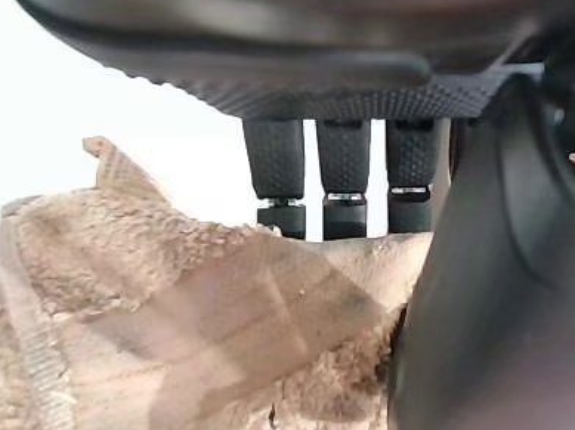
Please determine how far apart the spot at pixel (308,213) and the spot at pixel (367,141) are.
[A] 1.7 inches [B] 0.8 inches
Answer: [A]
Please determine how far apart the spot at pixel (482,83) and the spot at pixel (439,192) are.
[A] 2.2 inches [B] 3.2 inches [C] 4.6 inches
Answer: [B]
Please determine how far apart the spot at pixel (275,410) and the spot at pixel (534,420) are.
[A] 2.0 inches [B] 3.3 inches [C] 8.5 inches [D] 5.3 inches
Answer: [A]
Distance from camera to the spot at pixel (439,192) minus distance to the spot at pixel (275,410): what is it?
[A] 3.0 inches [B] 1.8 inches
Answer: [B]
So how far away from us is the spot at pixel (417,213) in this picture?
[A] 5.6 inches [B] 10.9 inches [C] 41.6 inches [D] 21.3 inches
Answer: [A]
Need depth of the spot at pixel (308,213) from the camera.
[A] 6.4 inches [B] 3.5 inches
Answer: [A]
I'd like the distance from the camera to the spot at pixel (482,83).
[A] 0.6 inches [B] 1.2 inches [C] 2.5 inches [D] 5.0 inches
Answer: [C]
